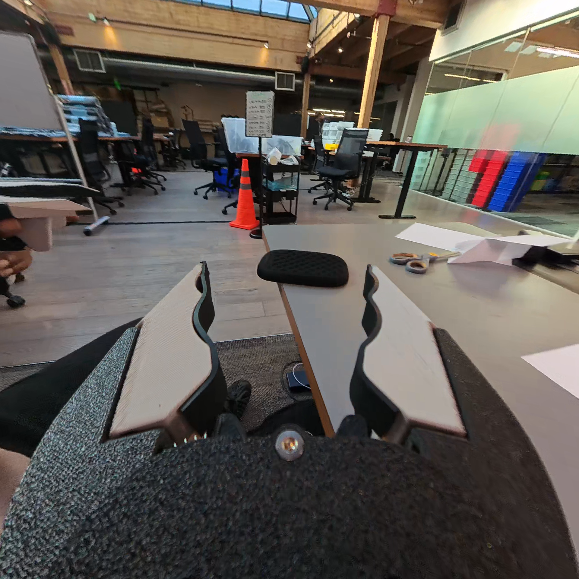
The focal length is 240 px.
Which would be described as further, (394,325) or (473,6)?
(473,6)

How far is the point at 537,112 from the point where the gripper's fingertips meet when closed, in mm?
5307

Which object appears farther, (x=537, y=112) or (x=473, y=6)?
(x=473, y=6)

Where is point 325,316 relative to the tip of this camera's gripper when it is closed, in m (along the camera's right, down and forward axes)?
(0.057, 0.057, 0.232)

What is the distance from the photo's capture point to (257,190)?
122.46 inches

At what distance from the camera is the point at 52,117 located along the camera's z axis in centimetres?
208.4

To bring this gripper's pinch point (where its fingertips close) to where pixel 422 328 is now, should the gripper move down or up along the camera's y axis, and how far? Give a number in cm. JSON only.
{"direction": "down", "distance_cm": 2.9}

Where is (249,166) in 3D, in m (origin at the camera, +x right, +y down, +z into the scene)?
(-0.473, -1.473, 2.898)

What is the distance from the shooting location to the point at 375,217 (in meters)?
3.523

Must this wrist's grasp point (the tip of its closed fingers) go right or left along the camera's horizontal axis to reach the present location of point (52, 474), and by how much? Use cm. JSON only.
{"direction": "left", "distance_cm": 4.9}

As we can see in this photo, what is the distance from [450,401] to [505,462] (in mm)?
15

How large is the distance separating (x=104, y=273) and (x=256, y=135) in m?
1.667

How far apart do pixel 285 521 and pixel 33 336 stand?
69.97 inches

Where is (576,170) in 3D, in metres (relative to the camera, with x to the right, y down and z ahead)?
(4.188, -1.735, 3.542)

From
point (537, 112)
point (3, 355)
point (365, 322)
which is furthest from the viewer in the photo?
point (537, 112)

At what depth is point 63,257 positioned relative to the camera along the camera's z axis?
2.000 meters

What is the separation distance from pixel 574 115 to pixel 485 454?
5081 millimetres

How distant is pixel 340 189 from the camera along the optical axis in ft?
15.225

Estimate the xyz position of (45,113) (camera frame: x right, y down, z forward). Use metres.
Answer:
(-2.073, -1.492, 2.063)

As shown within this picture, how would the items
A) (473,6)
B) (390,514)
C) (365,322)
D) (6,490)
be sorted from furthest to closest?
(473,6) > (6,490) > (365,322) > (390,514)

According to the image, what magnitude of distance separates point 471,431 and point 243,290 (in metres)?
1.667

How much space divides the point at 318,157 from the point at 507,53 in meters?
3.093

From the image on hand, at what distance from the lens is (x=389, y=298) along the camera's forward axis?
4.11 inches

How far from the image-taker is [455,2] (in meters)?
4.314

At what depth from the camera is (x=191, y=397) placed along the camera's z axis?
0.213 ft

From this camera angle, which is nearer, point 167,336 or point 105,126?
point 167,336

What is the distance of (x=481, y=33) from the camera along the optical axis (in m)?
3.962
